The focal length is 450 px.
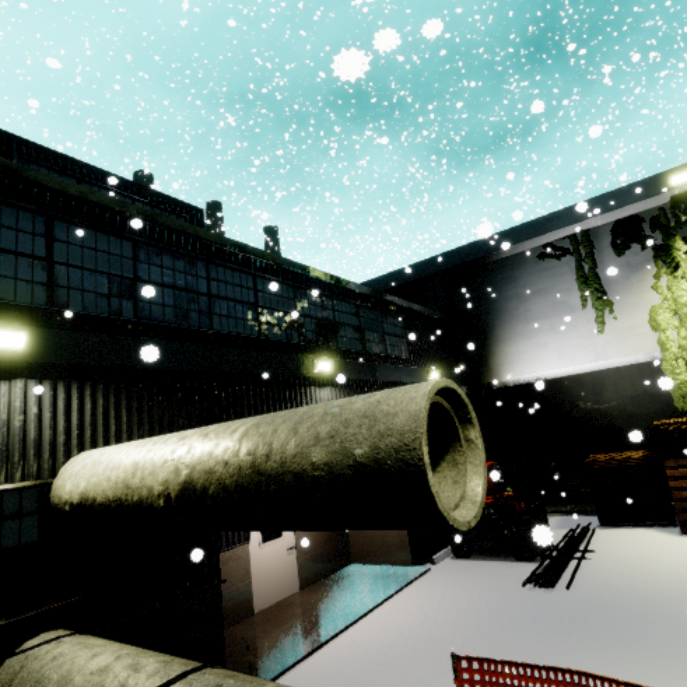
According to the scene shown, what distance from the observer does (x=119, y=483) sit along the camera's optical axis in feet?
16.2

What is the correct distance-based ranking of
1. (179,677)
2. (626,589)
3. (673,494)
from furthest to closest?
(673,494), (626,589), (179,677)

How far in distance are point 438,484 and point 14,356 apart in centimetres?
553

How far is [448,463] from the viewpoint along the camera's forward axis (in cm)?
363

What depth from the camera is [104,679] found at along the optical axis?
13.2 ft

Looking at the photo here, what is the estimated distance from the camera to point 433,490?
2.80 metres

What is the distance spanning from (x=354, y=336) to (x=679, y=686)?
915 cm

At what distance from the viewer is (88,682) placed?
4076mm

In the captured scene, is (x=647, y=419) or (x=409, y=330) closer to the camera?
(x=409, y=330)

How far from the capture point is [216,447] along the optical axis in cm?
415

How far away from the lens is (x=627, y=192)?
14.9 meters

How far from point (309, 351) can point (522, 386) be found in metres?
14.4

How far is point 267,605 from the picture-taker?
1045 cm

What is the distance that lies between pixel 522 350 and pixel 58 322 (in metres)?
15.8

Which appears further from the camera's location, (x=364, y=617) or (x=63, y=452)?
(x=364, y=617)

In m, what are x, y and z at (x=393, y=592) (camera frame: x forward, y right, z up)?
(10.13, 1.17, -5.64)

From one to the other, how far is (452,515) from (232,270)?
7571mm

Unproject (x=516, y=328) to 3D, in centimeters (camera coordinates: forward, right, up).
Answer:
(1775, 705, 62)

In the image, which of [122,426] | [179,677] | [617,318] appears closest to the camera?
[179,677]

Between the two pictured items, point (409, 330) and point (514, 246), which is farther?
point (514, 246)

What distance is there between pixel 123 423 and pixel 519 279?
15685 millimetres

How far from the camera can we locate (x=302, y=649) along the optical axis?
26.2ft

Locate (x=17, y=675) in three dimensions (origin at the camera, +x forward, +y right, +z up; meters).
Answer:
(4.70, -3.27, -3.34)
